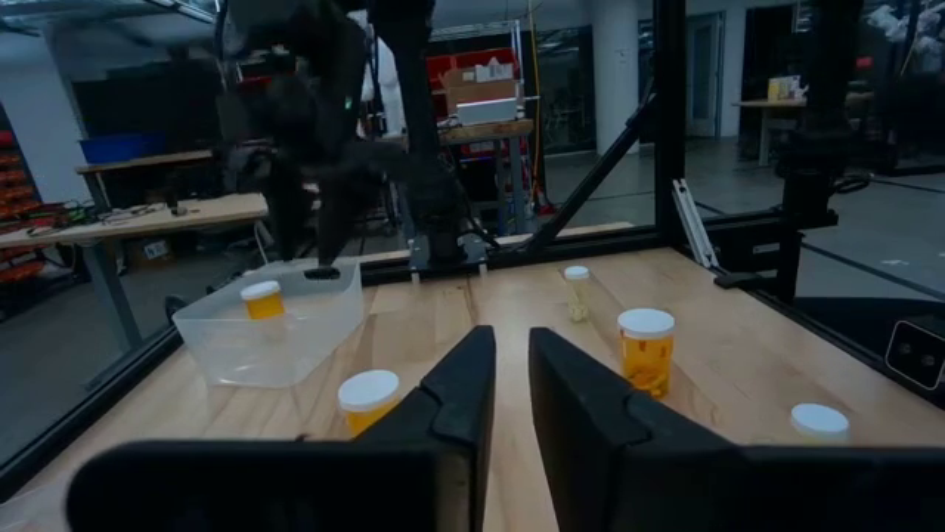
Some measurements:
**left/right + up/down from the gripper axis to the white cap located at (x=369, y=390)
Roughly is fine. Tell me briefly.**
You'd move 3 in left and 6 in down.

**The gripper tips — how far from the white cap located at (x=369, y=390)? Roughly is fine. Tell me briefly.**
10 in.

